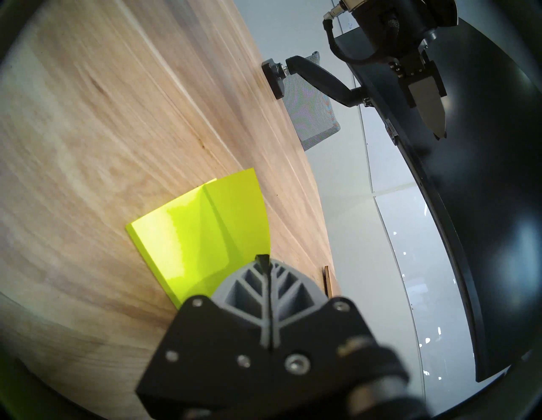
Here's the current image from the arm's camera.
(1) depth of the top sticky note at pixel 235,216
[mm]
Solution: 134 millimetres
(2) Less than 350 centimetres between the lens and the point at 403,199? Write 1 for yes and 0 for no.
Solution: 1
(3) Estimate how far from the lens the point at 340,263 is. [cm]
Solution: 252.1 centimetres
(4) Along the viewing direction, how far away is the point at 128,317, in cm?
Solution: 7.7 centimetres
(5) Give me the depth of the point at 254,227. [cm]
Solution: 13.3 centimetres
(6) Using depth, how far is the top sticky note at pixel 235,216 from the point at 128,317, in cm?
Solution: 7.9 centimetres
